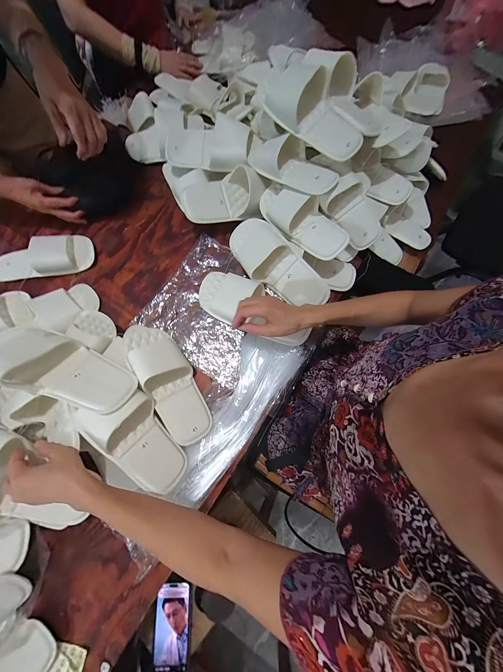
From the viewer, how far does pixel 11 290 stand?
54.1 cm

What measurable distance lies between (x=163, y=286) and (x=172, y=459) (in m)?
0.381

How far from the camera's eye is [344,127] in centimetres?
46.6

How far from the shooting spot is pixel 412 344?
277 mm

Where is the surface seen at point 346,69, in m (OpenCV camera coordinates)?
(0.197, -0.552, 0.465)

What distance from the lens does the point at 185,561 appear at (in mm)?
278

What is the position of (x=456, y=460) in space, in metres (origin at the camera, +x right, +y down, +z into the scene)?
(0.140, 0.085, 0.153)

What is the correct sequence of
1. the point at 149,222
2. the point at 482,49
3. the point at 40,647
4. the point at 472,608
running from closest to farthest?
the point at 472,608 → the point at 40,647 → the point at 149,222 → the point at 482,49

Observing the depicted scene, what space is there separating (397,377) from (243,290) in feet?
1.152

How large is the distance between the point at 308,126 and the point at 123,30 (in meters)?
0.937

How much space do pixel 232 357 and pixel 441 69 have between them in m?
1.278

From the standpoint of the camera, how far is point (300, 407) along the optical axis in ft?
1.866

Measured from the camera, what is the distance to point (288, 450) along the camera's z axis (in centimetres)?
55.0

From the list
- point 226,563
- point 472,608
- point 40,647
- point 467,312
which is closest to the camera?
point 472,608

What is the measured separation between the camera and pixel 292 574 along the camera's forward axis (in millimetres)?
219

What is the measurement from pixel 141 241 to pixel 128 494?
0.562 meters

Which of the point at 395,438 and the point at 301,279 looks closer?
the point at 395,438

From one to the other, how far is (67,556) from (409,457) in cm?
57.9

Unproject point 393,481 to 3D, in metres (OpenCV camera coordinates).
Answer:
(0.121, 0.123, 0.190)

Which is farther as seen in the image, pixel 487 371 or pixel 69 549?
pixel 69 549

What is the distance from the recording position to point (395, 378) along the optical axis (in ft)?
0.859

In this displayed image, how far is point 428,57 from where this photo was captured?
79.2 centimetres

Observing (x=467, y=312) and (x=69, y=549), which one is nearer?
(x=467, y=312)
